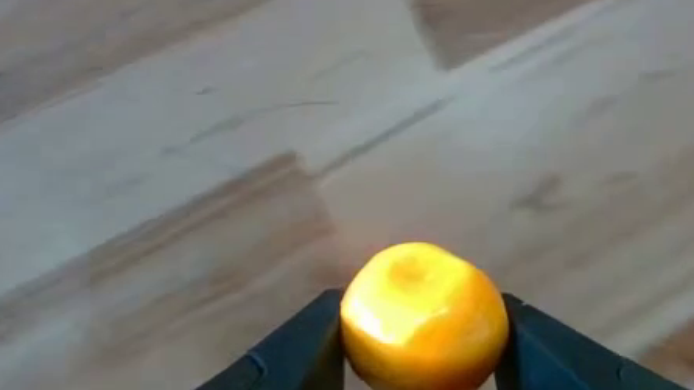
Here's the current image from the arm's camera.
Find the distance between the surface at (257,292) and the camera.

12 cm

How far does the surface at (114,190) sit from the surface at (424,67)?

8 cm

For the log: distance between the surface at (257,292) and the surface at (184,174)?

3 cm

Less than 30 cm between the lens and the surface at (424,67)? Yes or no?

Yes

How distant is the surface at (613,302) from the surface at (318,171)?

9 cm

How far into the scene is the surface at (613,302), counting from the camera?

13 cm

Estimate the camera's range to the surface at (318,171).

12 cm

